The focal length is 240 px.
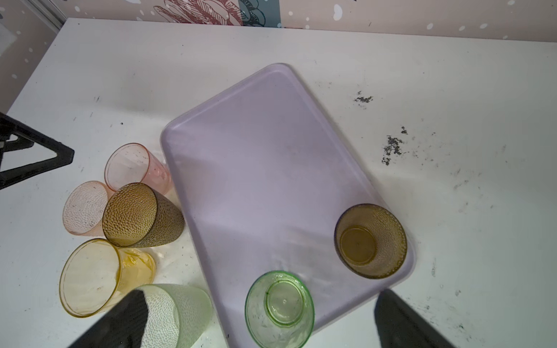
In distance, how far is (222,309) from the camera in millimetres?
342

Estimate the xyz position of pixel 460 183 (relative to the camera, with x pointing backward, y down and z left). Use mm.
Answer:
(-361, 12, -253)

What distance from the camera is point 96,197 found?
0.35 m

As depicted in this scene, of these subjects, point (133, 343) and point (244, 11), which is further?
point (244, 11)

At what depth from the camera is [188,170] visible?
41.3 centimetres

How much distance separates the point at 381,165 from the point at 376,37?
0.24m

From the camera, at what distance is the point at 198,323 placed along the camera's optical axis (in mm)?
285

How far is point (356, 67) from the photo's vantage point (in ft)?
1.44

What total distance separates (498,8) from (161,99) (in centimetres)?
59.8

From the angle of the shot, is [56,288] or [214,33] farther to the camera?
[214,33]

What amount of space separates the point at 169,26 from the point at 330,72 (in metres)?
0.39

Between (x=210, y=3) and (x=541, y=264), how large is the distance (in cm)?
66.4

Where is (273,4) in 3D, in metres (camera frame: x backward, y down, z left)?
(-0.471, -0.317, 0.011)

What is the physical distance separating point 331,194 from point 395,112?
16.5 cm

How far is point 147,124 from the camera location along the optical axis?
0.46 meters

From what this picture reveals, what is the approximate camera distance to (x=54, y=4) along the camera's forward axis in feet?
1.92

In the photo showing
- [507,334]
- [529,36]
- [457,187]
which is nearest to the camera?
[507,334]

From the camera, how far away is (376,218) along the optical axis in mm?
312

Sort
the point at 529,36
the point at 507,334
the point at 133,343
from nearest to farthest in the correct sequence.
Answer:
the point at 133,343
the point at 507,334
the point at 529,36

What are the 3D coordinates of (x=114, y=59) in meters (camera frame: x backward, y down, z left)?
(-0.525, -0.247, 0.378)

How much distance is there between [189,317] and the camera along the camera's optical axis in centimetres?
26.0

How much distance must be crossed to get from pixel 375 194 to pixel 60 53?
0.78 metres

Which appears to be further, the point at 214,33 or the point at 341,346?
the point at 214,33
